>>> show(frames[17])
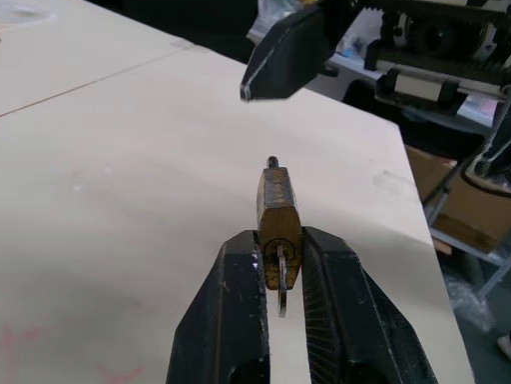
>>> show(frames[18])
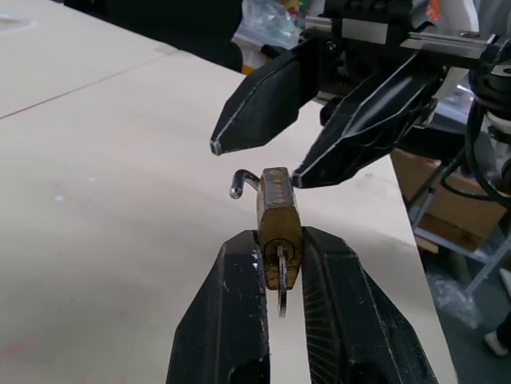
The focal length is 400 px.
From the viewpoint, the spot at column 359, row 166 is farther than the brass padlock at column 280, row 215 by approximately four centimetres.
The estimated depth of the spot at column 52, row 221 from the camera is twenty-four centimetres.
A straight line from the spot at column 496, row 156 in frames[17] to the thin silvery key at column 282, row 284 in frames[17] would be six centimetres long.
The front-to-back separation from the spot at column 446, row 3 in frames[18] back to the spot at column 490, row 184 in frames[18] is fifteen centimetres.
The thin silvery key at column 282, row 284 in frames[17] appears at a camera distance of nine centimetres.
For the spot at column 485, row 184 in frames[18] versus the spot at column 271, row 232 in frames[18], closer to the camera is the spot at column 271, row 232 in frames[18].
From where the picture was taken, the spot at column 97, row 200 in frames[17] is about twenty-six centimetres away.
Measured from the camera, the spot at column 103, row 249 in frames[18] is twenty-three centimetres away.
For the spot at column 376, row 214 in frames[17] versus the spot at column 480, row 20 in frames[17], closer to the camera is the spot at column 480, row 20 in frames[17].
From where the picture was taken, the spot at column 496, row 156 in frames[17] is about ten centimetres away.
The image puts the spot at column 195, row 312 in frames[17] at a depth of seven centimetres.
